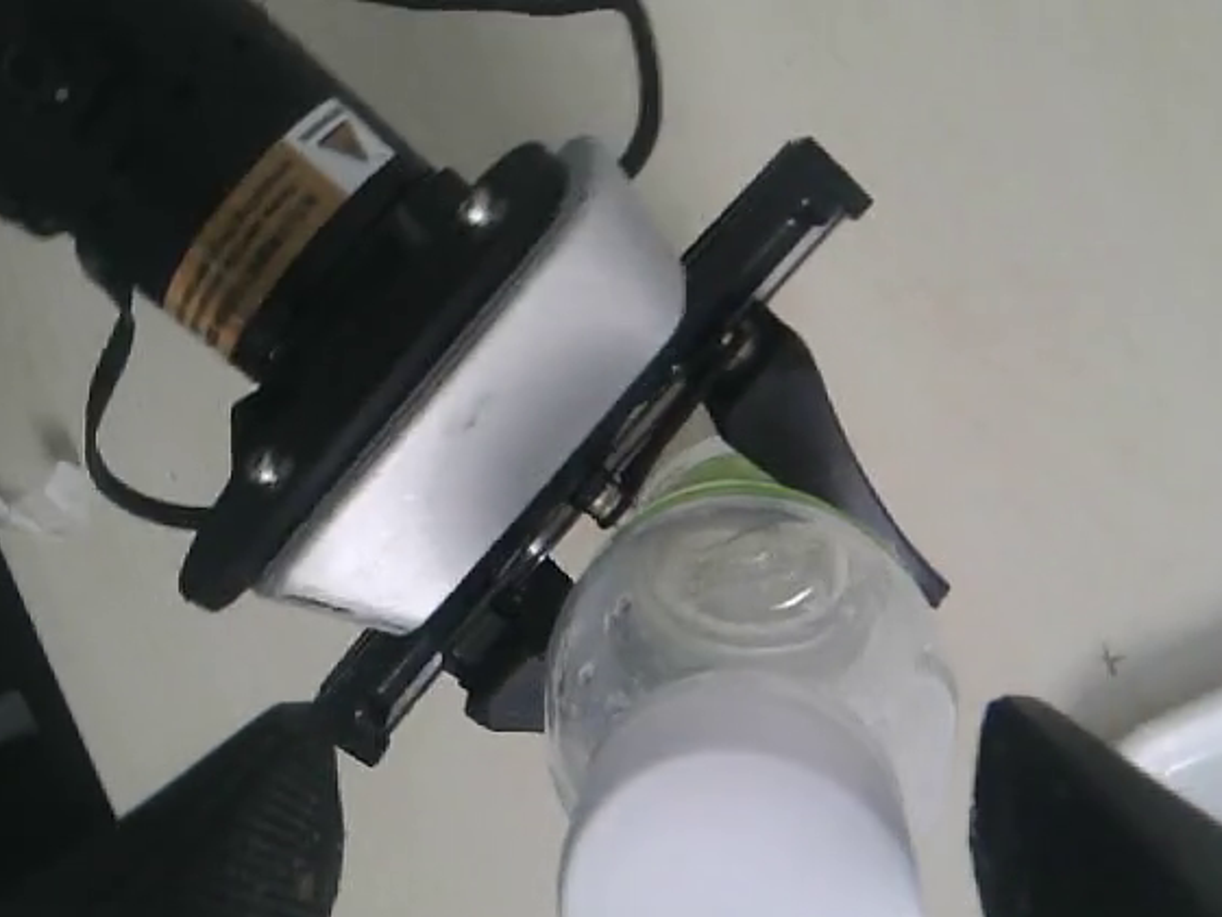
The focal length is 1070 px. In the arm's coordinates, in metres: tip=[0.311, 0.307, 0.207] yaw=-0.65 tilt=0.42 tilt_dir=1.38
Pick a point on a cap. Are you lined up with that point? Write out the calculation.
Cap: pixel (741, 905)
Spot straight below the gripper: (662, 782)
Error right in the image ~ 0.008 m
Error up in the image ~ -0.011 m
Image right, in the arm's axes = (cos(yaw), sin(yaw)) = (cos(-0.65), sin(-0.65)) = (0.796, -0.605)
Image up, in the arm's axes = (-sin(yaw), cos(yaw)) = (0.605, 0.796)
Move = error right * image right + error up * image up = 0.008 * (0.796, -0.605) + (-0.011) * (0.605, 0.796) = (0.000, -0.014) m
Goal = tip + move = (0.311, 0.307) + (0.000, -0.014) = (0.311, 0.293) m
Distance to move = sqrt(0.000**2 + (-0.014)**2) = 0.014 m
Lined up (within 0.02 m)? 0.014 < 0.02, so yes
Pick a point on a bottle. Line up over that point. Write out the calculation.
Bottle: pixel (750, 698)
Spot straight below the gripper: (662, 782)
Error right in the image ~ 0.008 m
Error up in the image ~ 0.009 m
Image right, in the arm's axes = (cos(yaw), sin(yaw)) = (cos(-0.65), sin(-0.65)) = (0.796, -0.605)
Image up, in the arm's axes = (-sin(yaw), cos(yaw)) = (0.605, 0.796)
Move = error right * image right + error up * image up = 0.008 * (0.796, -0.605) + 0.009 * (0.605, 0.796) = (0.012, 0.002) m
Goal = tip + move = (0.311, 0.307) + (0.012, 0.002) = (0.323, 0.309) m
Distance to move = sqrt(0.012**2 + 0.002**2) = 0.012 m
Already lined up (within 0.02 m)? 0.012 < 0.02, so yes
